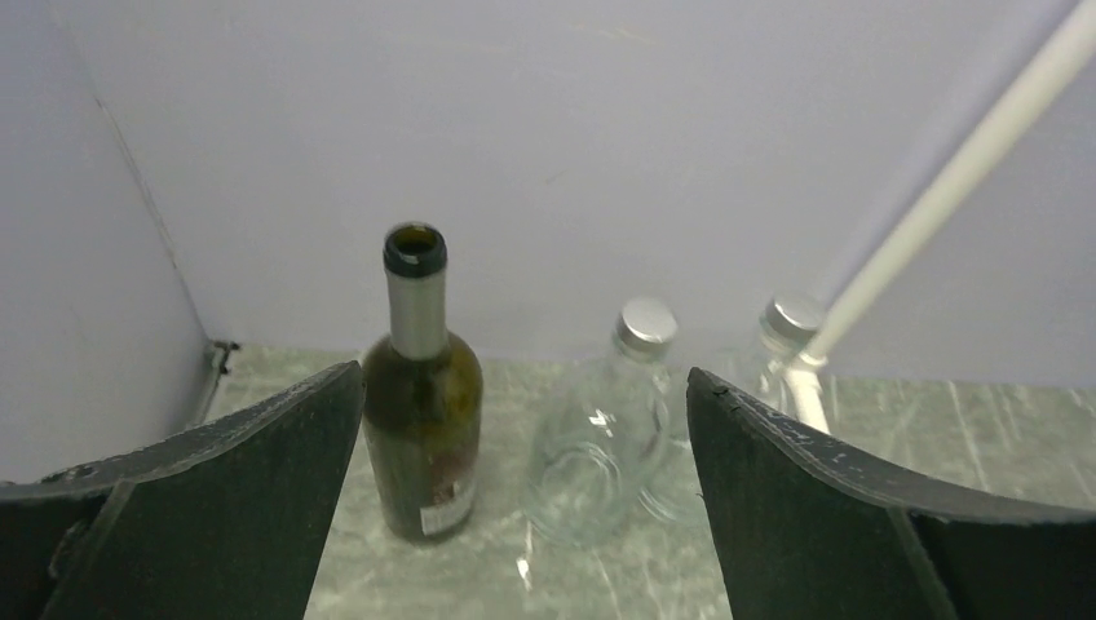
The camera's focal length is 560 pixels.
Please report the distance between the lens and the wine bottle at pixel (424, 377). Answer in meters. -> Maybe 0.299 meters.
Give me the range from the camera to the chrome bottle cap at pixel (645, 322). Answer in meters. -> I'd estimate 0.308 meters.
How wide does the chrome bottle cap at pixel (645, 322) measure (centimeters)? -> Approximately 3.2 centimeters.
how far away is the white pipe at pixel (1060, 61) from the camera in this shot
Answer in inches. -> It's 13.3 inches away.
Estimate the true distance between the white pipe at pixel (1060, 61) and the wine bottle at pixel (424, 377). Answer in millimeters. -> About 426 millimeters, straight-line.
